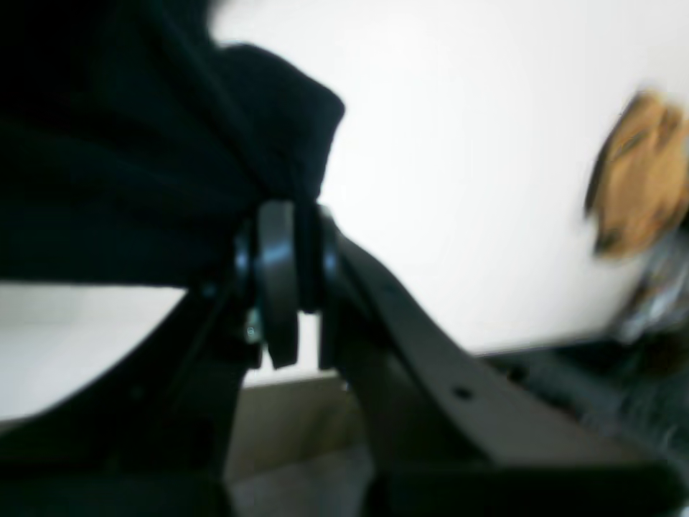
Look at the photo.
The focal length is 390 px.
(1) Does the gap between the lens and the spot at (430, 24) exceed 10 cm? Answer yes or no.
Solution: Yes.
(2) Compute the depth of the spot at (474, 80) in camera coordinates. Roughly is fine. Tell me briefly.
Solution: 30 cm, roughly.
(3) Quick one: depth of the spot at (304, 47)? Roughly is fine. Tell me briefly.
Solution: Depth: 21 cm.
